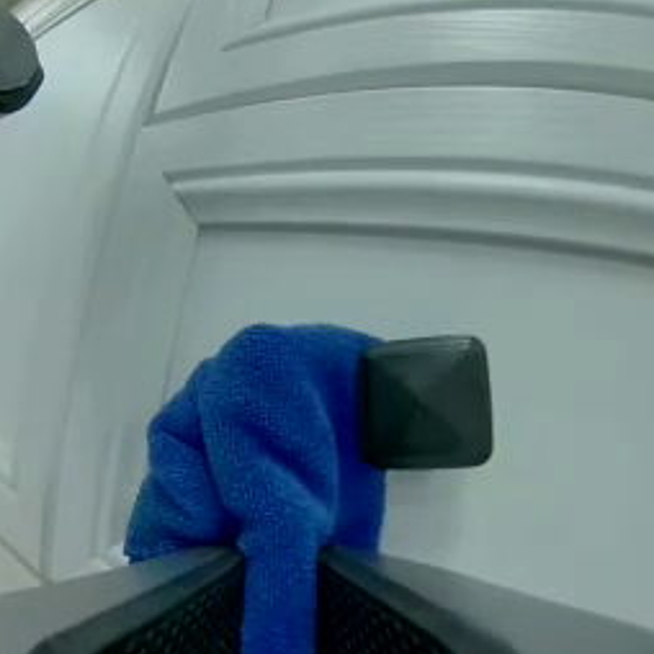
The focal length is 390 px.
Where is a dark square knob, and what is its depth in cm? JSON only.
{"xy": [431, 402], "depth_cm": 8.3}
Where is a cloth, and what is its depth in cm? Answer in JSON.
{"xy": [266, 451], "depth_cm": 9.8}
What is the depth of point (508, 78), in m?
0.096
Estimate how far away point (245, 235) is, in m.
0.133
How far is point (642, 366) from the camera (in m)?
0.078
